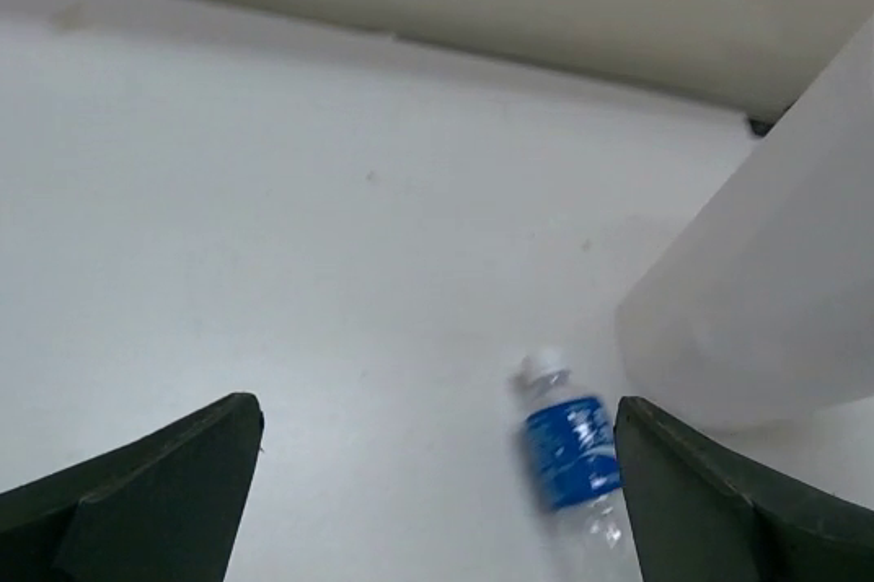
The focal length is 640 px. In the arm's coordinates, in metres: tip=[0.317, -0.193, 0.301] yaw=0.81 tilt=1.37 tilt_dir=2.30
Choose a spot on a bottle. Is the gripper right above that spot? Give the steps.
Bottle: at (569, 429)
Going straight down, the gripper lands at: (271, 561)
Gap right in the picture: about 0.179 m
Gap up in the picture: about 0.089 m
Picture right, in the arm's axes = (cos(yaw), sin(yaw)) = (cos(0.81), sin(0.81)) = (0.689, 0.724)
Picture up, in the arm's axes = (-sin(yaw), cos(yaw)) = (-0.724, 0.689)
Move = gap right * picture right + gap up * picture up = 0.179 * (0.689, 0.724) + 0.089 * (-0.724, 0.689) = (0.059, 0.191) m
Goal = tip + move = (0.317, -0.193) + (0.059, 0.191) = (0.376, -0.002) m
Distance to move = sqrt(0.059^2 + 0.191^2) = 0.200 m
Lined up (within 0.02 m)? 0.200 >= 0.02, so no
